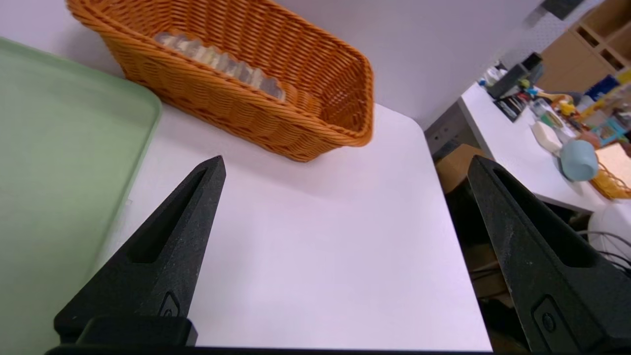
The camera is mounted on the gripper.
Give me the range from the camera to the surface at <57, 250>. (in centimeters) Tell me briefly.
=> The surface at <57, 250> appears at a camera distance of 22.4 centimeters.
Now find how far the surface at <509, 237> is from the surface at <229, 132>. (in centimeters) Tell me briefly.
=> The surface at <229, 132> and the surface at <509, 237> are 31.7 centimeters apart.
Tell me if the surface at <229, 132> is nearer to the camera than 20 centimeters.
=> no
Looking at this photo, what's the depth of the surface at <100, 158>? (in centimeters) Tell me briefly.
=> In camera coordinates, the surface at <100, 158> has a depth of 27.6 centimeters.
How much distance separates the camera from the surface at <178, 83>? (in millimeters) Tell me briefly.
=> Measured from the camera, the surface at <178, 83> is 305 millimeters away.
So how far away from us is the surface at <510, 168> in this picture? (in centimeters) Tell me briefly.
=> Relative to the camera, the surface at <510, 168> sits at a depth of 65.9 centimeters.
